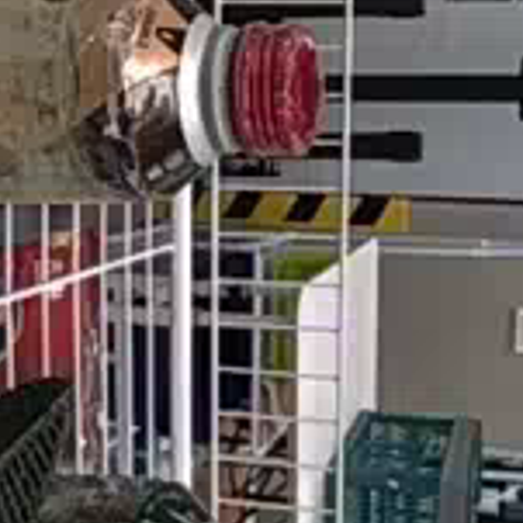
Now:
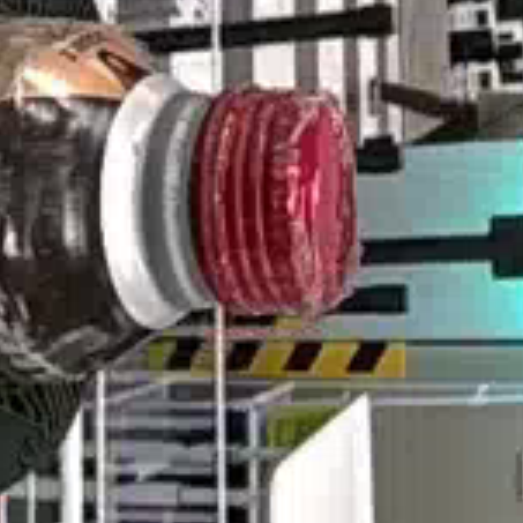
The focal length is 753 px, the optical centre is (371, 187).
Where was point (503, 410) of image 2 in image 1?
[504, 264]
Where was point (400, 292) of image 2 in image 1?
[415, 138]
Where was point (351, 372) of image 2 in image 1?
[353, 225]
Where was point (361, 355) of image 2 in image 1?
[364, 208]
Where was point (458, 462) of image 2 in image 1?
[454, 315]
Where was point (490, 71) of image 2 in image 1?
out of view
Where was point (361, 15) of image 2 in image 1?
out of view
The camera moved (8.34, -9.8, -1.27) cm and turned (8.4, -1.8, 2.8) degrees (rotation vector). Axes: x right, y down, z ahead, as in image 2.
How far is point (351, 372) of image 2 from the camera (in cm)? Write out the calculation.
Match in image 1: (353, 225)
Lens distortion: small
Without the rotation = (353, 225) rotated by (-8.4, 1.8, -2.8) degrees = (381, 338)
Parallax in y = 338 - 372 = -34 px
Pixels from centre = 338 - 187 = 151 px
Depth = (focal length * move down - pixels from centre * move ahead) / parallax = (753 * (-9.8) - 151 * (-1.27)) / (-34) = (-7379.4 - (-191.77)) / (-34) = -7187.63 / (-34) = 211.4 cm
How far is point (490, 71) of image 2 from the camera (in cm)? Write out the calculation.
Match in image 1: out of view, so can't triangulate
Estimated depth ~ 906.6 cm
